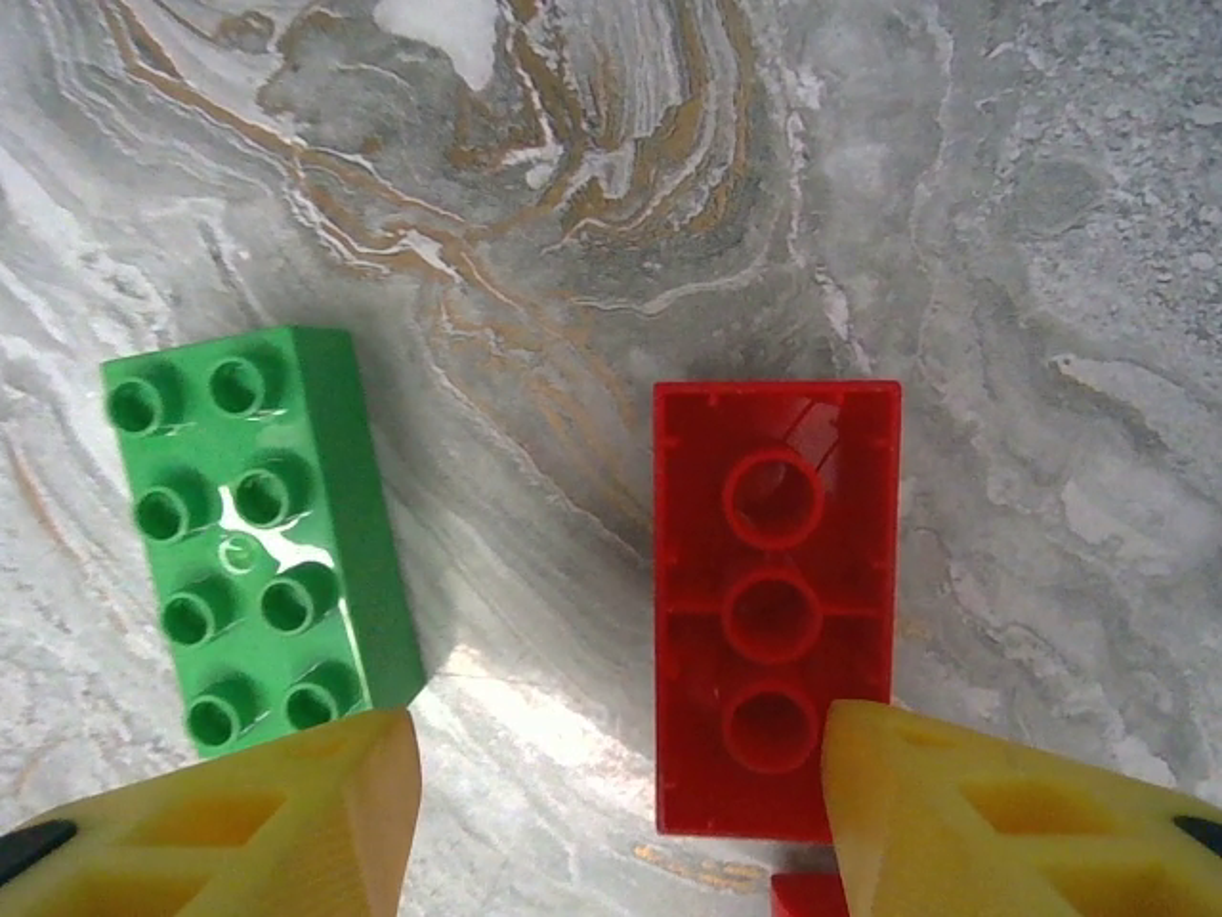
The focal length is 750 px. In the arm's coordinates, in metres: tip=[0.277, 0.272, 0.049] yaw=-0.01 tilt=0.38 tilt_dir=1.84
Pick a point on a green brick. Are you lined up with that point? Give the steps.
Green brick: pixel (258, 537)
Spot straight below the gripper: (642, 653)
Error right in the picture ~ -0.055 m
Error up in the picture ~ 0.023 m
Picture right, in the arm's axes = (cos(yaw), sin(yaw)) = (cos(-0.01), sin(-0.01)) = (1.000, -0.010)
Picture up, in the arm's axes = (-sin(yaw), cos(yaw)) = (0.010, 1.000)
Move = error right * picture right + error up * picture up = -0.055 * (1.000, -0.010) + 0.023 * (0.010, 1.000) = (-0.055, 0.024) m
New position = tip + move = (0.277, 0.272) + (-0.055, 0.024) = (0.222, 0.296) m
Length of the move = sqrt((-0.055)**2 + 0.024**2) = 0.060 m
Lined up (within 0.02 m)? 0.060 >= 0.02, so no
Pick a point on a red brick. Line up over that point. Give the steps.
Red brick: pixel (774, 602)
Spot straight below the gripper: (642, 653)
Error right in the picture ~ 0.021 m
Error up in the picture ~ 0.013 m
Picture right, in the arm's axes = (cos(yaw), sin(yaw)) = (cos(-0.01), sin(-0.01)) = (1.000, -0.010)
Picture up, in the arm's axes = (-sin(yaw), cos(yaw)) = (0.010, 1.000)
Move = error right * picture right + error up * picture up = 0.021 * (1.000, -0.010) + 0.013 * (0.010, 1.000) = (0.021, 0.013) m
New position = tip + move = (0.277, 0.272) + (0.021, 0.013) = (0.298, 0.285) m
Length of the move = sqrt(0.021**2 + 0.013**2) = 0.025 m
Lined up before the move (within 0.02 m)? 0.025 >= 0.02, so no
